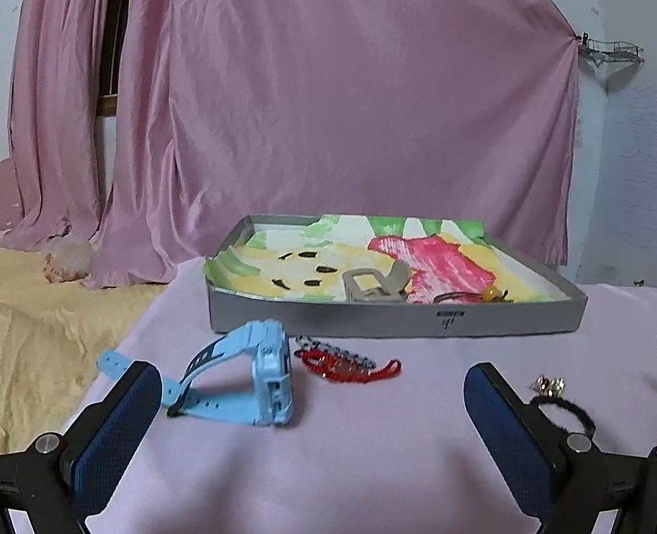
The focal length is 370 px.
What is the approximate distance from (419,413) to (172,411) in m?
0.14

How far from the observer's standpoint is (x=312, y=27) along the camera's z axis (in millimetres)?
948

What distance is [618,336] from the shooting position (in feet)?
0.98

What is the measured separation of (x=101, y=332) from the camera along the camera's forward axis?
2.213ft

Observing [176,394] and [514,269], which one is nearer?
[176,394]

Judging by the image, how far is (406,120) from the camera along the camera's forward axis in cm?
104.9

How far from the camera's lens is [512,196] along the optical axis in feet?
3.60

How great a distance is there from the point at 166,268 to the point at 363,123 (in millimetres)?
698

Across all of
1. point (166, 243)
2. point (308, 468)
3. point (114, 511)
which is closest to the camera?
point (114, 511)

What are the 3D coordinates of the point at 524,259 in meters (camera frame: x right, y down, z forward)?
(0.248, -0.008, 0.417)

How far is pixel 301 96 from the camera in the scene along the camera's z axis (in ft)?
3.29

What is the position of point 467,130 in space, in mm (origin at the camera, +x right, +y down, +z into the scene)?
(449, -434, 1060)

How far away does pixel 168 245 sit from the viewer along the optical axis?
855 millimetres

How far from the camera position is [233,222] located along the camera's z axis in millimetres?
992

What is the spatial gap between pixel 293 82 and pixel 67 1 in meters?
1.02

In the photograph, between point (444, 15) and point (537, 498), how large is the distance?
4.173 ft

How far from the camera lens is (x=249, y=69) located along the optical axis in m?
0.95

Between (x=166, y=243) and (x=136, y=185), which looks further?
(x=136, y=185)

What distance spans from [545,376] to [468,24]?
1.16 meters

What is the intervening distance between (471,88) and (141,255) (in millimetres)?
1108

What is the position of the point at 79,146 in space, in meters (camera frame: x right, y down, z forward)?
(-0.952, -0.462, 1.110)

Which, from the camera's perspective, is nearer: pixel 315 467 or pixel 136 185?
pixel 315 467

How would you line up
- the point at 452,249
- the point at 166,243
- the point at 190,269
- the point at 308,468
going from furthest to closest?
the point at 166,243, the point at 452,249, the point at 190,269, the point at 308,468
